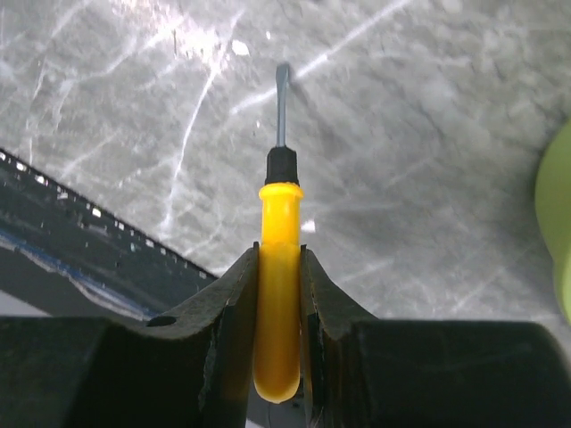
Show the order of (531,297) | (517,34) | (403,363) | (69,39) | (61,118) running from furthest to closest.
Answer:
1. (531,297)
2. (61,118)
3. (69,39)
4. (517,34)
5. (403,363)

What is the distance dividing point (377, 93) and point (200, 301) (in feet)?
0.450

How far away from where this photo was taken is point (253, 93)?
0.596 ft

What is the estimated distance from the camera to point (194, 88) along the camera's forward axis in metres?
0.183

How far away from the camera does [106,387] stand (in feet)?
0.102

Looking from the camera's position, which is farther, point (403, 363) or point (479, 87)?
point (479, 87)

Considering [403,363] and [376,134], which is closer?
[403,363]

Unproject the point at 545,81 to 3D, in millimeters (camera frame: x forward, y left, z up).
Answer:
(165, -121, 62)

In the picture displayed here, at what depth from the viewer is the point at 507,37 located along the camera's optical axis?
0.158 m

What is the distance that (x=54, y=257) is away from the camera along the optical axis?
9.83 inches

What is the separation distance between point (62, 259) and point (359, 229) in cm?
21.0

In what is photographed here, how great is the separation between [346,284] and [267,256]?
12.1cm

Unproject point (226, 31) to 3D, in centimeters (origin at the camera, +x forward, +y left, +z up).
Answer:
(16.9, 3.2, 8.7)

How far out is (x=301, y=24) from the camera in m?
0.164

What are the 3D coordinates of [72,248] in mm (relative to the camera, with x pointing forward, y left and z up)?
(244, 153, -25)

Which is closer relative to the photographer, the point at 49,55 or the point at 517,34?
the point at 517,34

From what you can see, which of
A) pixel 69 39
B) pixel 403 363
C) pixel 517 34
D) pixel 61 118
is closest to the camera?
pixel 403 363

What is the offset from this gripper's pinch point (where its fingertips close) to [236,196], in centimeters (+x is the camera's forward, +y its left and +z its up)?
(6.3, 2.8, 2.8)

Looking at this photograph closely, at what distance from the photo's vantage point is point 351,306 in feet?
0.274

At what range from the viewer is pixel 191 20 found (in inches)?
6.61

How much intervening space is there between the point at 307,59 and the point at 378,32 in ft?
0.115

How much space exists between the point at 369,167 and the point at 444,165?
0.040 m

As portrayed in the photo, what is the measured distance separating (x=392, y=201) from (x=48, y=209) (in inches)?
8.67

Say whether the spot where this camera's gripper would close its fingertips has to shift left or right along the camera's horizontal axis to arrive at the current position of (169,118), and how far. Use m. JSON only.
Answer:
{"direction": "left", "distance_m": 0.062}

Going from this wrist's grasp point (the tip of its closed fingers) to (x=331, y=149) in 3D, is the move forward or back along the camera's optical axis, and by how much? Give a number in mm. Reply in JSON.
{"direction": "forward", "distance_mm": 43}

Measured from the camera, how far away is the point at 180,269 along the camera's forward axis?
24.3cm

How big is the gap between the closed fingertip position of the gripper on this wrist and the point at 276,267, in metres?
0.027
